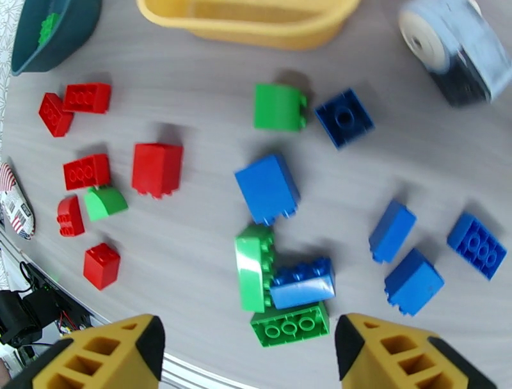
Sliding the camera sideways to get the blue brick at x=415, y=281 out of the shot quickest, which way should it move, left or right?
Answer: Left
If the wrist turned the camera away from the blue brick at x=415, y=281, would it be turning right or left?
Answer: Left
